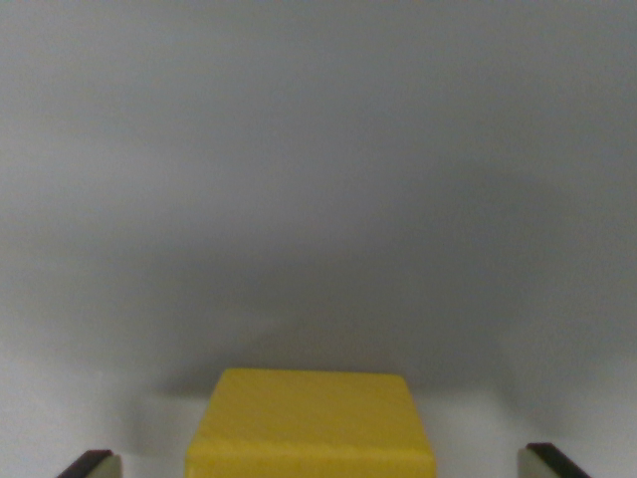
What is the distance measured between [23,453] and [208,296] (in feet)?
0.19

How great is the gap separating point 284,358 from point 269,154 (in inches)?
1.93

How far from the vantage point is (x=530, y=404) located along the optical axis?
148 millimetres

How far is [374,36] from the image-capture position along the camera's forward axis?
139 millimetres

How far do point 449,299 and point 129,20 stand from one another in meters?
0.10

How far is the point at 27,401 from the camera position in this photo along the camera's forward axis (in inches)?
5.79

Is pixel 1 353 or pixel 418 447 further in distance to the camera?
pixel 1 353

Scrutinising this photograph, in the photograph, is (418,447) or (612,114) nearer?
(418,447)

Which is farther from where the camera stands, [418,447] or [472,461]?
[472,461]

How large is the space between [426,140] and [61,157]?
0.08 metres

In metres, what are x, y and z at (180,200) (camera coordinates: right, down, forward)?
(-0.033, -0.011, 0.143)

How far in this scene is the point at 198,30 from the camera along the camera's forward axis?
139mm

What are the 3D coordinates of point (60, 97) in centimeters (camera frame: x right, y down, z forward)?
(-6.0, -3.4, 14.0)

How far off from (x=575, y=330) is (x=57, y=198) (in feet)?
0.41

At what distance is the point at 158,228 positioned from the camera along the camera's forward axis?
14.3 cm

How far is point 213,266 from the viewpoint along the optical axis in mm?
144

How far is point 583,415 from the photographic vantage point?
0.488 feet

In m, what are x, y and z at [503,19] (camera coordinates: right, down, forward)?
(0.041, -0.051, 0.139)

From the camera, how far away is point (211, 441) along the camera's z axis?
106 millimetres

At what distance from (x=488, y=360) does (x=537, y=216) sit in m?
0.04

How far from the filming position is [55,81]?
13.9cm
